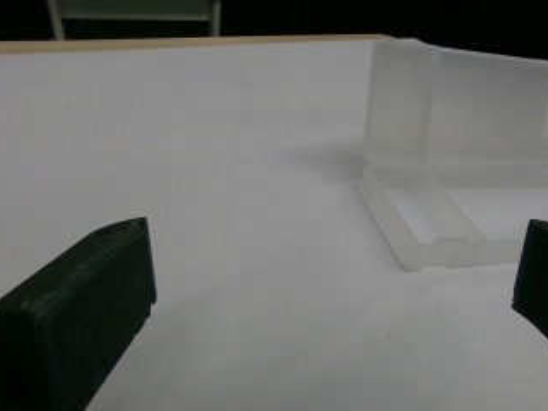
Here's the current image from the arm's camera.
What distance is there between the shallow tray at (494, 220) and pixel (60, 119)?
A string stretched from the shallow tray at (494, 220) to pixel (60, 119) would measure 31 centimetres.
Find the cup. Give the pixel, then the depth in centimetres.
This photo doesn't show any cup.
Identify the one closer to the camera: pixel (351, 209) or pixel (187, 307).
From the camera's viewpoint, the closer of pixel (351, 209) and pixel (187, 307) is pixel (187, 307).
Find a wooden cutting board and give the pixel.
I don't see the wooden cutting board anywhere in the frame.
